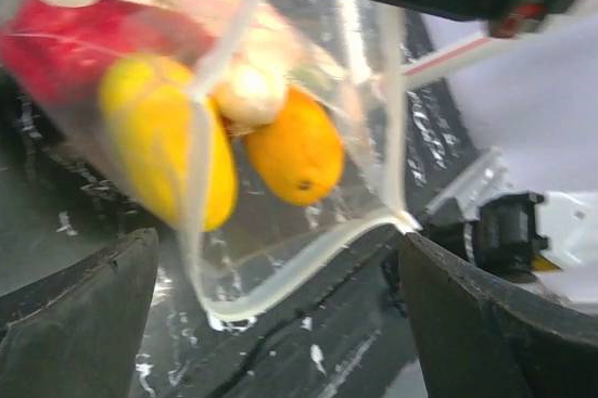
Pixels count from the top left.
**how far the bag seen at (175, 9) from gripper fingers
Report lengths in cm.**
About 10.6 cm.

